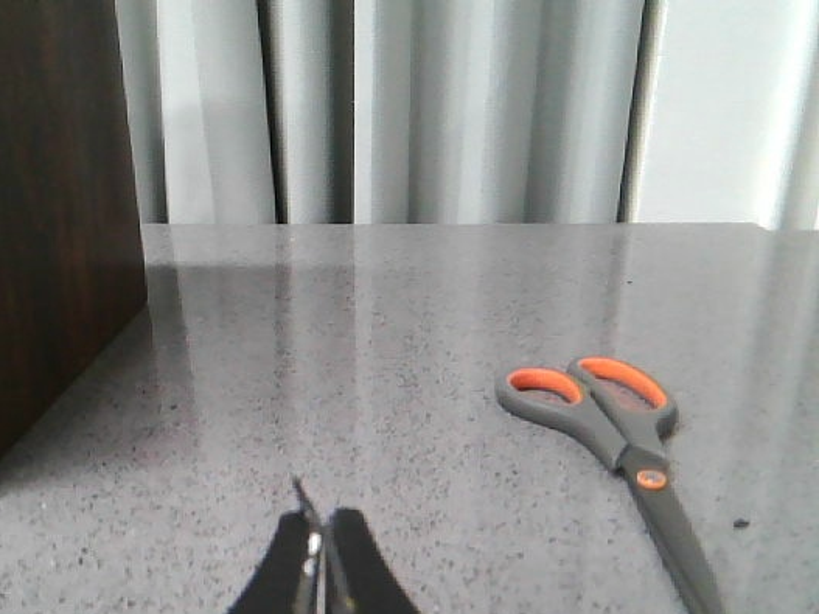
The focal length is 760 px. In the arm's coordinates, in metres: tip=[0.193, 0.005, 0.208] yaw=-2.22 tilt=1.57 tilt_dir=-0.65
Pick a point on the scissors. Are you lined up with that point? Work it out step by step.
Scissors: at (603, 403)
Where the gripper would land if lowered straight down: below the image
Offset right in the image ≈ 0.125 m
Offset up in the image ≈ 0.227 m
Image right, in the arm's axes = (cos(yaw), sin(yaw)) = (cos(-2.22), sin(-2.22)) = (-0.605, -0.797)
Image up, in the arm's axes = (-sin(yaw), cos(yaw)) = (0.797, -0.605)
Move = offset right * image right + offset up * image up = 0.125 * (-0.605, -0.797) + 0.227 * (0.797, -0.605) = (0.105, -0.237) m
Goal = tip + move = (0.193, 0.005) + (0.105, -0.237) = (0.298, -0.232) m
Distance to move = sqrt(0.105^2 + (-0.237)^2) = 0.259 m
Lined up (within 0.02 m)? 0.259 >= 0.02, so no
